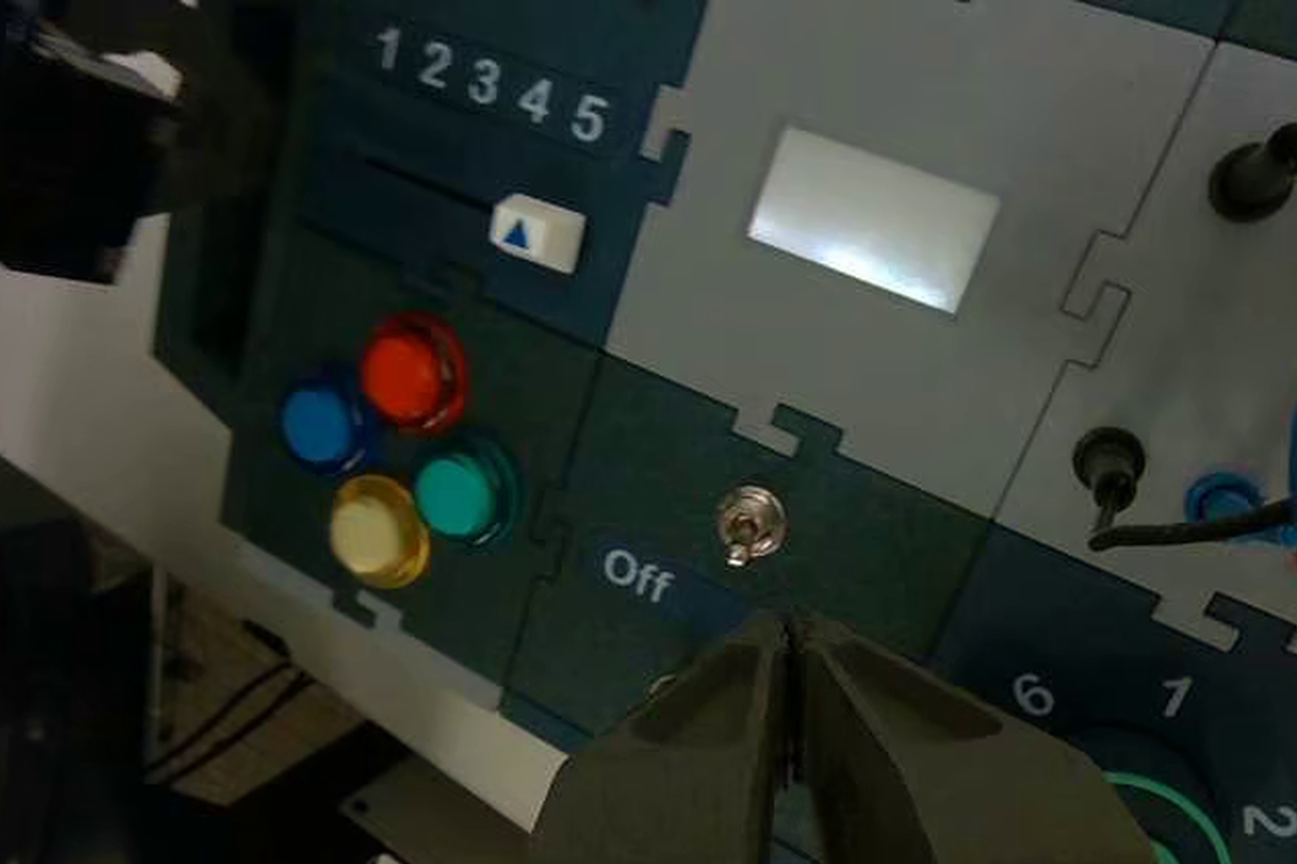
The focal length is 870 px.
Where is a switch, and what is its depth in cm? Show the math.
Position in the image: (750, 523)
Endpoints: (734, 488), (765, 555)
Size in the image = √((765 − 734)² + (555 − 488)²) = 74 px
Physical size ≈ 1.7 cm
Distance = focal length × physical size / size in the image = 870 × 1.7 / 74 = 20.0 cm
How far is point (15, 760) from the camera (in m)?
0.285
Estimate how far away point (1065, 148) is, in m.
0.170
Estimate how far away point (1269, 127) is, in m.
0.158
